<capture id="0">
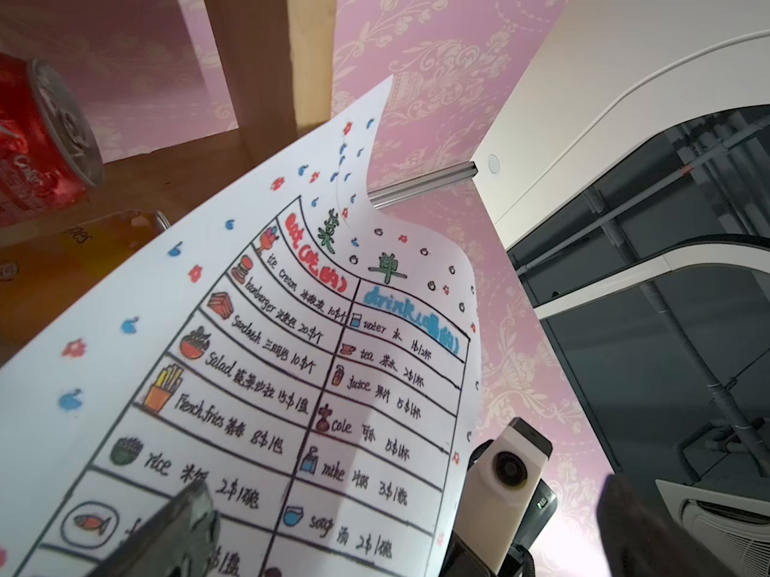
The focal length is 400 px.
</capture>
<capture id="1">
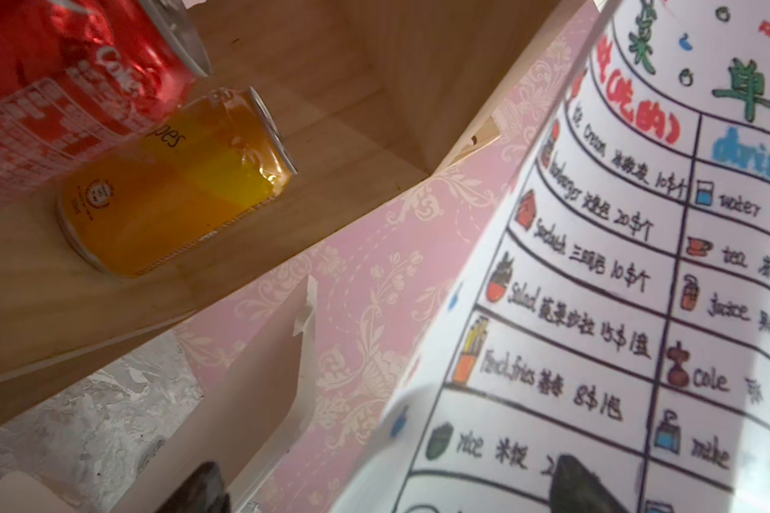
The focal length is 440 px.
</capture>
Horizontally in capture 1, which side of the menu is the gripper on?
Left
